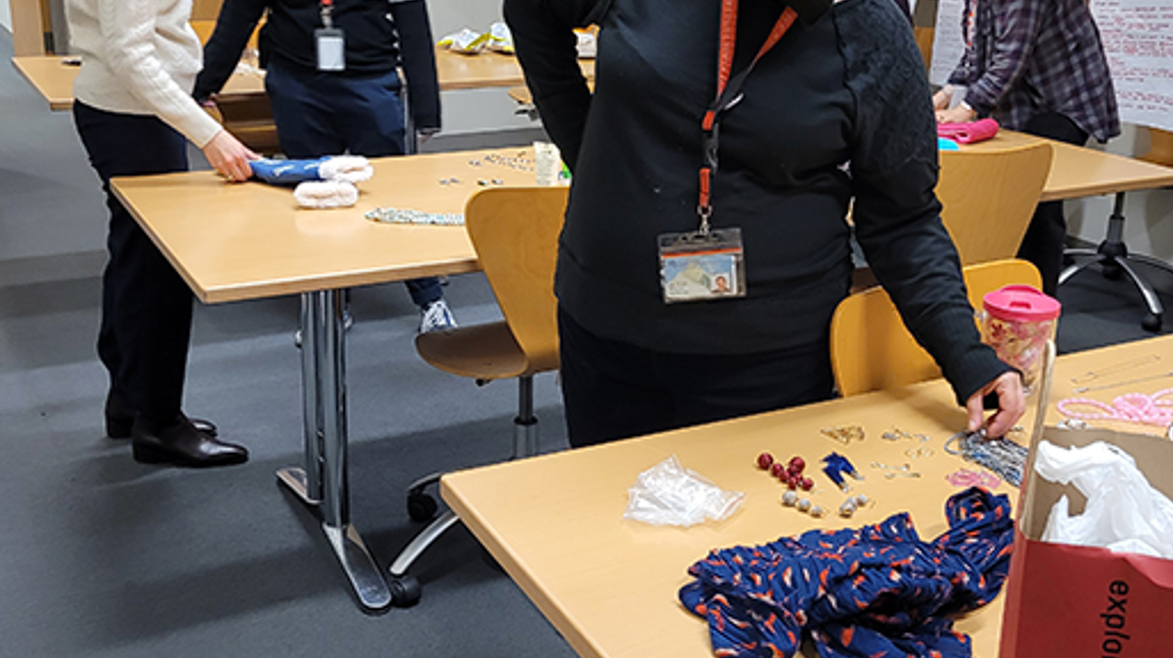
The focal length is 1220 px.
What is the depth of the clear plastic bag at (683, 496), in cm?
126.5
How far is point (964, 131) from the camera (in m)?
3.31
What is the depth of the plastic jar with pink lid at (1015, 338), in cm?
154.3
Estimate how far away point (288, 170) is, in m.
2.54
